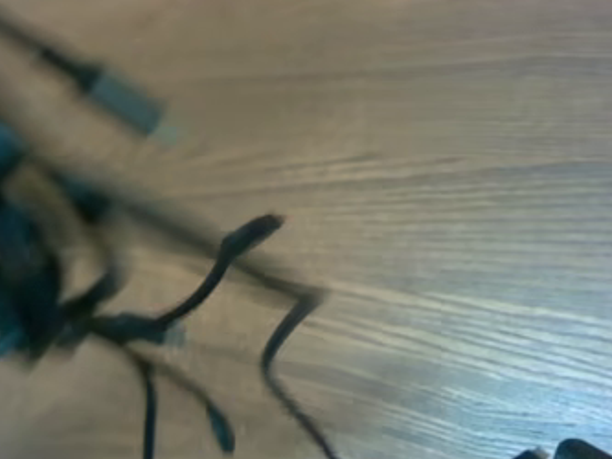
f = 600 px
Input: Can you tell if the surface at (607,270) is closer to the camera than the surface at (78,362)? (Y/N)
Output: Y
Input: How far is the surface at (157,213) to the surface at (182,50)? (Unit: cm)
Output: About 22.2 cm
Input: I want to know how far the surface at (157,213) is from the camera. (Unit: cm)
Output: About 59.6 cm
